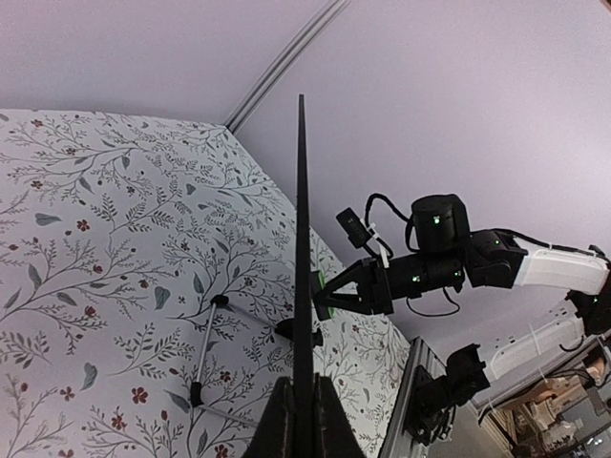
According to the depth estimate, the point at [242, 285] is 17.7in from the camera.
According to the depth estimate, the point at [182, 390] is 11.0in from the camera.
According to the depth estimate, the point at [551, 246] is 15.1in from the camera.
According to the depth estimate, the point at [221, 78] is 26.3in from the camera.
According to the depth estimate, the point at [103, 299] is 11.2in from the camera.
